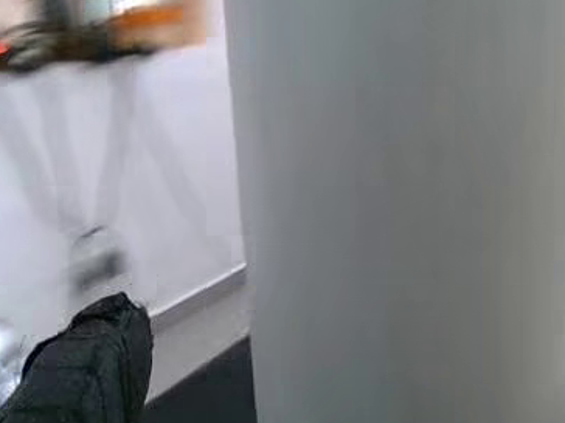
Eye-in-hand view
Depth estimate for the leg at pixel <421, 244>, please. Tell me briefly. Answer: The camera is separated from the leg at pixel <421, 244> by 0.055 meters.
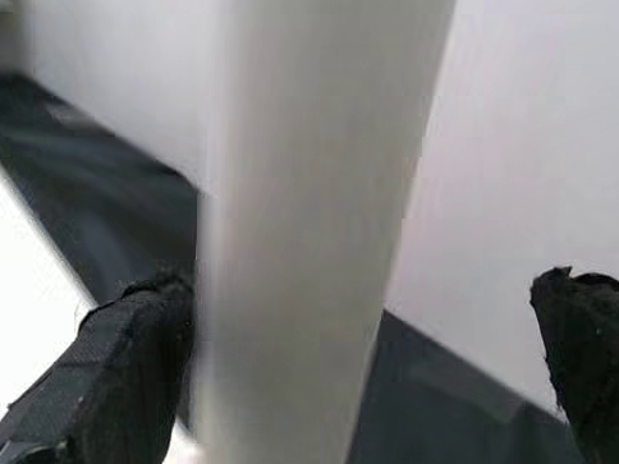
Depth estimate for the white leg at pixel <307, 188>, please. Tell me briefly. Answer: The camera is separated from the white leg at pixel <307, 188> by 0.073 meters.
